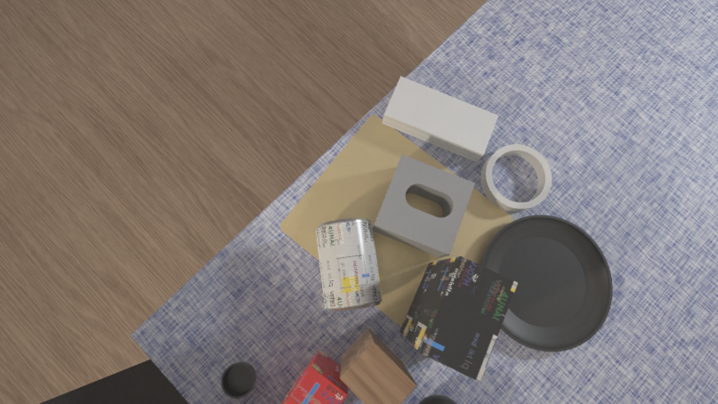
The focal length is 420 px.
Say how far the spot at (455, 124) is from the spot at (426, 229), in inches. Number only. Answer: 6.3
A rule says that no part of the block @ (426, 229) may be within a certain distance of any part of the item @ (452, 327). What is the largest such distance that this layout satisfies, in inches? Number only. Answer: 0.5
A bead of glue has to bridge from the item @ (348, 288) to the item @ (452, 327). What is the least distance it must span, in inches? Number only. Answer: 1.6
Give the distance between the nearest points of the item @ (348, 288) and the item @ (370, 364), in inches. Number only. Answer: 1.2
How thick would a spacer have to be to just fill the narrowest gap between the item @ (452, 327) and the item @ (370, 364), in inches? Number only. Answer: 1.0
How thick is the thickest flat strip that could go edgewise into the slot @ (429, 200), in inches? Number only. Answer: 1.3
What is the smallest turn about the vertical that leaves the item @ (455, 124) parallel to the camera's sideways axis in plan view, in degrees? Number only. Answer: 23
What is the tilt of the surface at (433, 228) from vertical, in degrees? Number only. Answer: 90
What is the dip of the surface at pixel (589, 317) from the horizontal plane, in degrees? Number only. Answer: 24
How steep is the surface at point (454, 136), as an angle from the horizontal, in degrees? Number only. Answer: 1
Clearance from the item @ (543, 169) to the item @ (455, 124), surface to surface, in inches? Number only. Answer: 0.5
